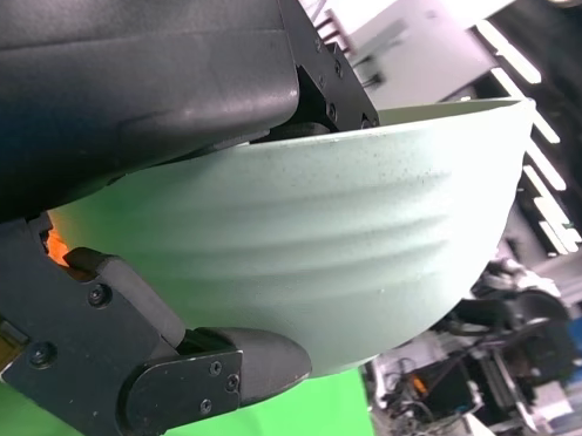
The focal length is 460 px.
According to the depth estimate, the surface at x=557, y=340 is 2.824 metres from the camera.
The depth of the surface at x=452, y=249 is 0.141 metres.
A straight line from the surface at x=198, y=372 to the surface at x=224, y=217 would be 0.039 metres long.
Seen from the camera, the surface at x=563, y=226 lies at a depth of 4.596 metres.
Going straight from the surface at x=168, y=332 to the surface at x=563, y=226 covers 5.303 metres.
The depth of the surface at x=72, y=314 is 0.093 metres.
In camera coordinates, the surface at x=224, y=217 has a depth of 0.121 metres.
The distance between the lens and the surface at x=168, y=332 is 0.111 metres.
